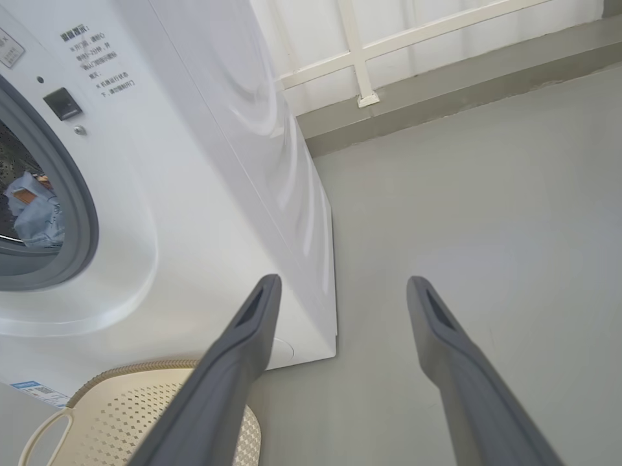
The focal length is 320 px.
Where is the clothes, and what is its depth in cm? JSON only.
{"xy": [37, 217], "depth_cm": 36.9}
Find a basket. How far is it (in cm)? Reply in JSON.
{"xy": [146, 413], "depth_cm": 48.7}
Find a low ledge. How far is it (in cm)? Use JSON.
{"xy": [470, 71], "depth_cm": 88.9}
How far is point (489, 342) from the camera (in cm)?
41.0
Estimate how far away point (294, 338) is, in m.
0.425
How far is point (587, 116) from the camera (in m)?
0.676
